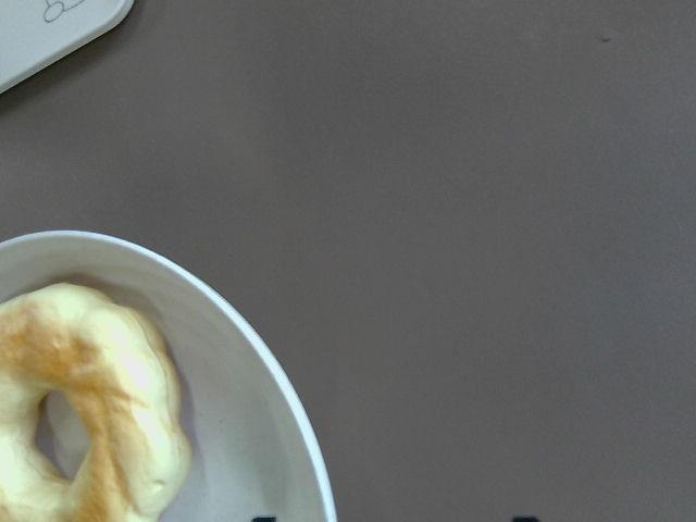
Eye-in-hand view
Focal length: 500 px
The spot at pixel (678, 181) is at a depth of 229 millimeters.
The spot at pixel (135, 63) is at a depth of 329 millimeters.
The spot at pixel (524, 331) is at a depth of 248 millimeters.
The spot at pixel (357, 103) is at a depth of 279 millimeters.
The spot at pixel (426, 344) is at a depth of 263 millimeters.
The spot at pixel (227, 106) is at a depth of 306 millimeters.
